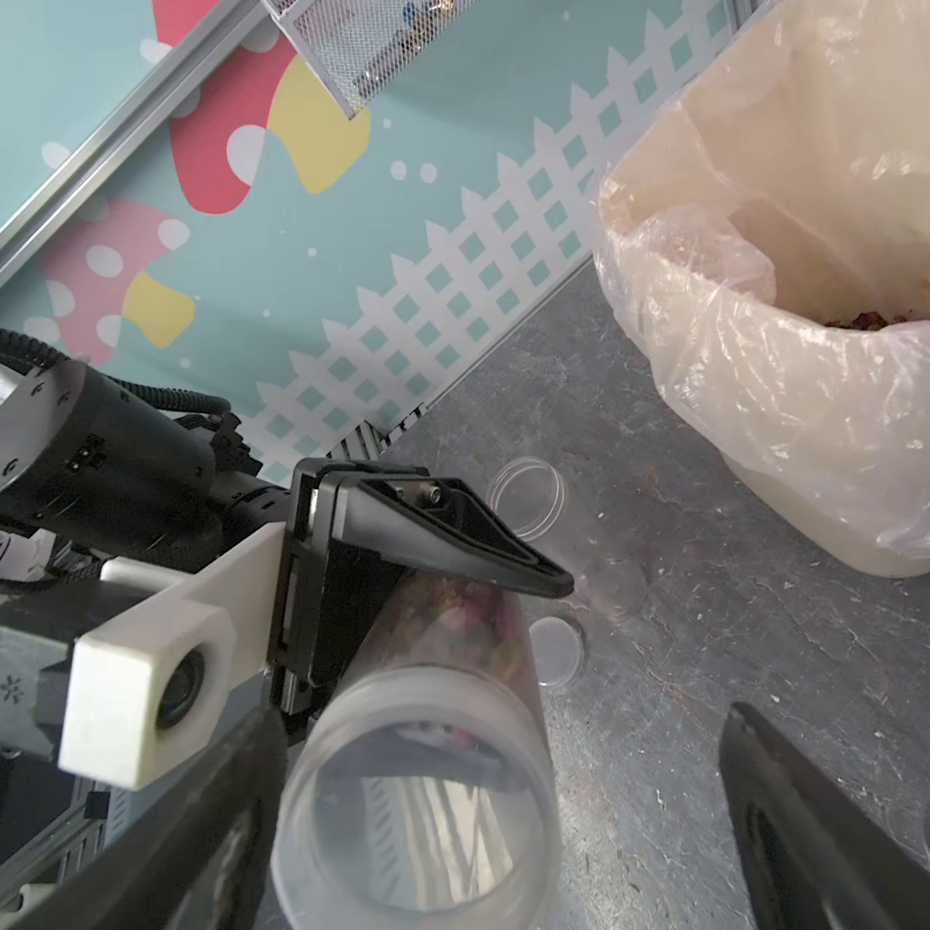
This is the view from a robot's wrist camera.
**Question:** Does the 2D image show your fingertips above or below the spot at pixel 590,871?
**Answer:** Above.

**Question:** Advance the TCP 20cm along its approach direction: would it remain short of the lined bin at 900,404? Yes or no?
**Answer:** No.

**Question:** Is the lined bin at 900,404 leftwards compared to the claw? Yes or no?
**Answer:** No.

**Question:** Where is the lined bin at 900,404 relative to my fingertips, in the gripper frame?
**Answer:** 12.5cm to the right; 2.6cm up; 9.3cm forward.

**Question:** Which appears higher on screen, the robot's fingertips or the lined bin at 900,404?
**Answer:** The lined bin at 900,404.

